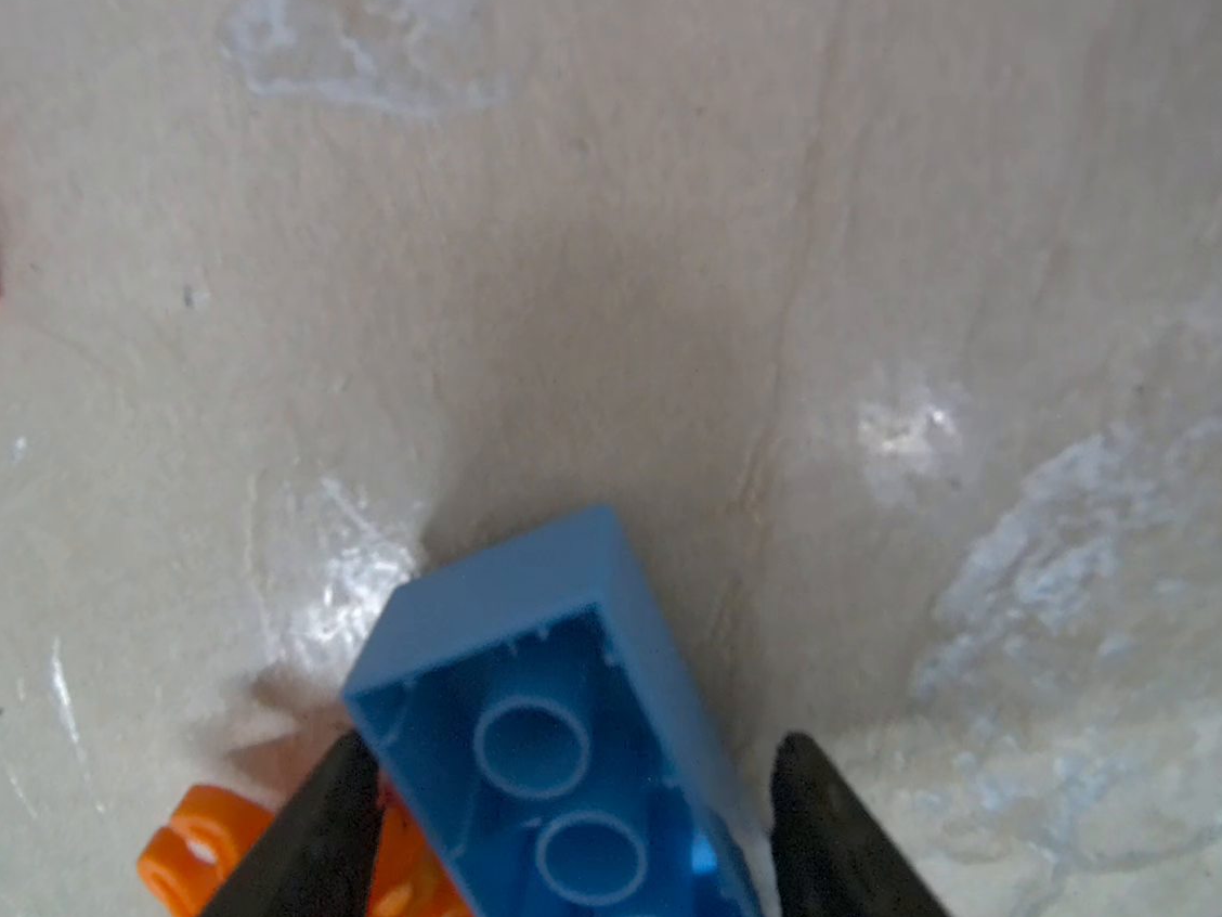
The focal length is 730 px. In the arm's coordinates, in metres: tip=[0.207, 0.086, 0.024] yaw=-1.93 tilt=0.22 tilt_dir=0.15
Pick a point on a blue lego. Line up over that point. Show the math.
Blue lego: pixel (525, 707)
Where the gripper would land: (566, 793)
Offset right in the image ≈ -0.004 m
Offset up in the image ≈ 0.019 m
Image right, in the arm's axes = (cos(yaw), sin(yaw)) = (cos(-1.93), sin(-1.93)) = (-0.352, -0.936)
Image up, in the arm's axes = (-sin(yaw), cos(yaw)) = (0.936, -0.352)
Move = offset right · image right + offset up · image up = -0.004 · (-0.352, -0.936) + 0.019 · (0.936, -0.352) = (0.019, -0.003) m
Target = tip + move = (0.207, 0.086) + (0.019, -0.003) = (0.226, 0.083) m
Length of the move = √(0.019² + (-0.003)²) = 0.019 m
Already lined up (within 0.02 m)? 0.019 < 0.02, so yes
